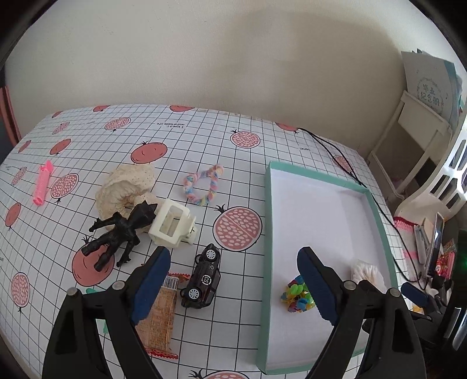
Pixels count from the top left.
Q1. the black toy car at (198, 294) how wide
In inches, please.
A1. 1.1 inches

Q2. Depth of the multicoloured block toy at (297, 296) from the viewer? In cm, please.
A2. 15.6 centimetres

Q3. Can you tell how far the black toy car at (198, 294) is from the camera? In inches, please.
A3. 5.8 inches

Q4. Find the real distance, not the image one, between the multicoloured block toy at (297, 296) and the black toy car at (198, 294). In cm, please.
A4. 9.9 centimetres

